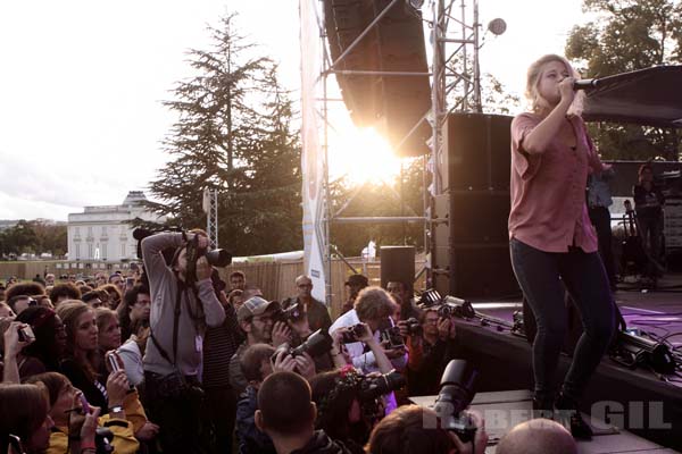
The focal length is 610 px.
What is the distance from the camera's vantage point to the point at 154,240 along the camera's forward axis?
3928 millimetres

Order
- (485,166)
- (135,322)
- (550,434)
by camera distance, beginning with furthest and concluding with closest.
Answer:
(485,166), (135,322), (550,434)

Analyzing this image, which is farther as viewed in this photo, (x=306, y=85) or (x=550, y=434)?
(x=306, y=85)

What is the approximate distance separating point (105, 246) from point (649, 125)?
79.6 meters

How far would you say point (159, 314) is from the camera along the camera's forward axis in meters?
3.86

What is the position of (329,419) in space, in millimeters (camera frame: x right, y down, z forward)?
(-47, 763, 2416)

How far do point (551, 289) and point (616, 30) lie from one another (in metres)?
21.5

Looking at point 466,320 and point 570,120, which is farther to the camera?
point 466,320

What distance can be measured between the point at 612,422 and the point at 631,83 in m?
4.14

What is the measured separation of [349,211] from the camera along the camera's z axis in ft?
71.1

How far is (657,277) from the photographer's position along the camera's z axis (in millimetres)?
7098

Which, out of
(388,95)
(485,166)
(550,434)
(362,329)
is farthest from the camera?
(388,95)

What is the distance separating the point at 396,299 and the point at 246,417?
3268 millimetres

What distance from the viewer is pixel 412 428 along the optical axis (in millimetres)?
1703

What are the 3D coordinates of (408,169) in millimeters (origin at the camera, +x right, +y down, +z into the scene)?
(1949, -1654, 17578)

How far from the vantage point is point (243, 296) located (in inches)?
277

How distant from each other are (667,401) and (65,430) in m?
2.62

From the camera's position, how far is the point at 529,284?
8.55ft

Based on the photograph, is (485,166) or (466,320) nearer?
(466,320)

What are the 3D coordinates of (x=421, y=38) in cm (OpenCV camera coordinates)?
(105, -249, 802)

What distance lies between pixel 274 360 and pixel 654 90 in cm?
520

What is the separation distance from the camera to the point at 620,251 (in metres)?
8.18

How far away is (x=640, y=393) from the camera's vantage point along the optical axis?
9.22 feet
